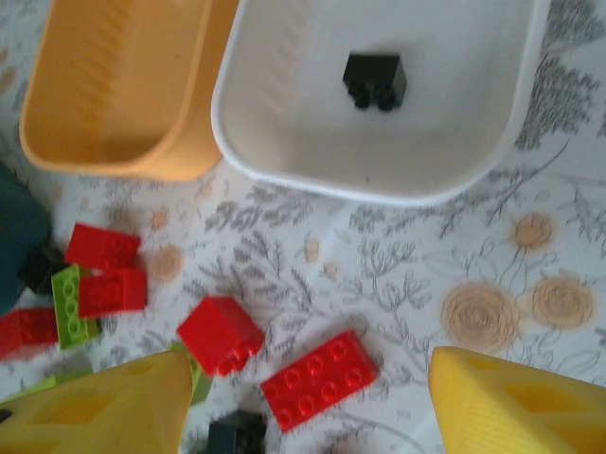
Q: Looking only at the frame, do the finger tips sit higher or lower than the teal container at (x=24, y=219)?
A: Lower
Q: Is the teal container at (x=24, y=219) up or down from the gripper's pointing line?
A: Down
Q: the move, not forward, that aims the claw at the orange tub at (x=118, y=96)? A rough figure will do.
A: 0.17 m to the left / 0.04 m up
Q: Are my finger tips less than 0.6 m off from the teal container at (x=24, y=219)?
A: Yes
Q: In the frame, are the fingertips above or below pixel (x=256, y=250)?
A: Below
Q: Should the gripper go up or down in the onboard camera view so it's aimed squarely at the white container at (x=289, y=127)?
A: Up
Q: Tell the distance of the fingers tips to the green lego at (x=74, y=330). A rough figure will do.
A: 0.28 m
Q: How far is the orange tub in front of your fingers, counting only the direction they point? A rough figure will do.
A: 0.29 m
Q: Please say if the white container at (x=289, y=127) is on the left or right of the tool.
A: Left
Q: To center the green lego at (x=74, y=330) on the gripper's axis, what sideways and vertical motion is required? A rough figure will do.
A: 0.19 m to the left / 0.13 m down
